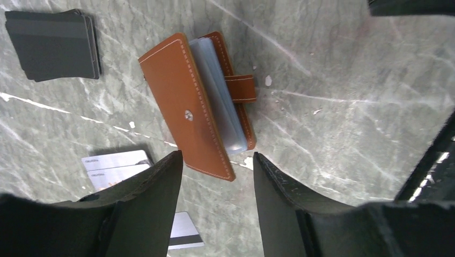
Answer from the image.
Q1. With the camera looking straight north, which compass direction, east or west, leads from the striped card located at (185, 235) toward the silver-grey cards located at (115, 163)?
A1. west

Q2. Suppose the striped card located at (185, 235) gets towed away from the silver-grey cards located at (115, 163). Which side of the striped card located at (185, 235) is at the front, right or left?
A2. right

